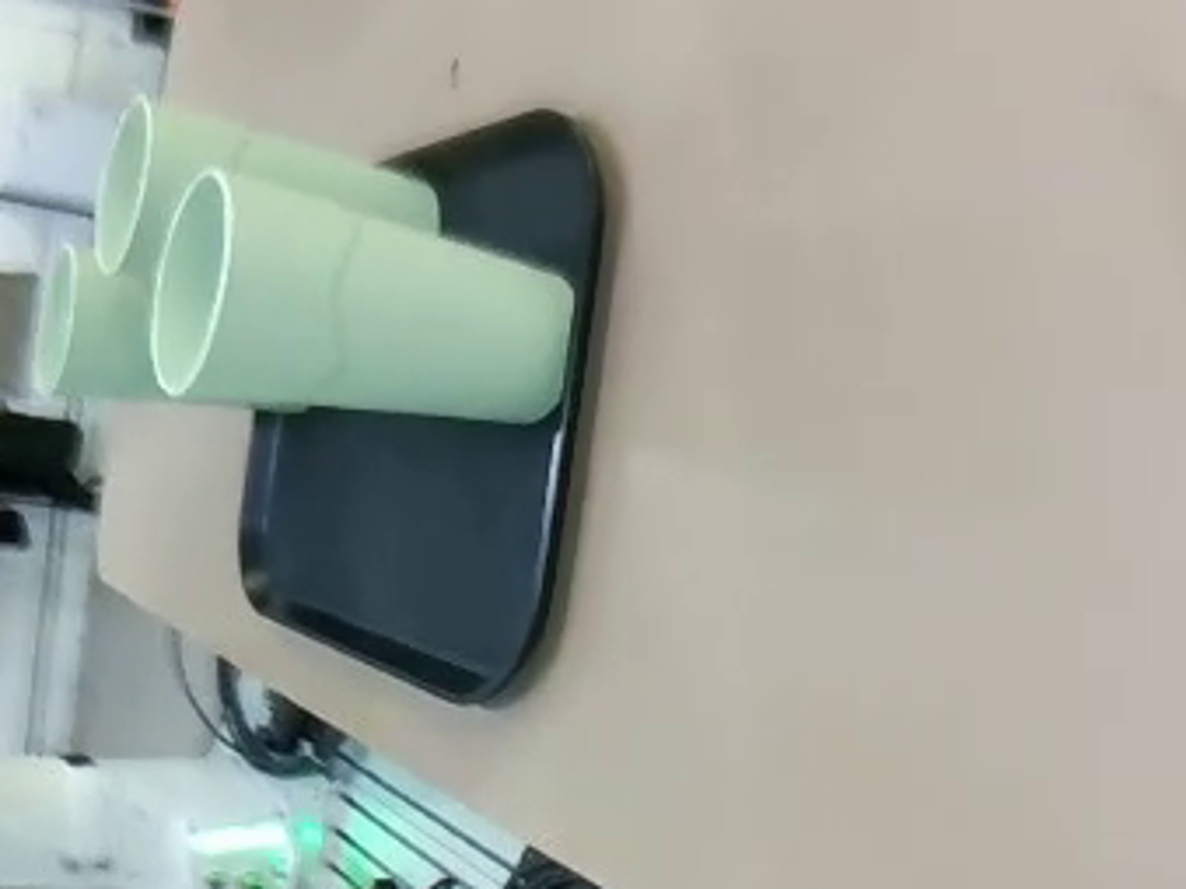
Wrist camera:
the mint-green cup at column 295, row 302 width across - 74 millimetres.
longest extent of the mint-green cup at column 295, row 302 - 167 millimetres.
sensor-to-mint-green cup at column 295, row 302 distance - 440 millimetres.
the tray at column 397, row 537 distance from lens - 640 millimetres.
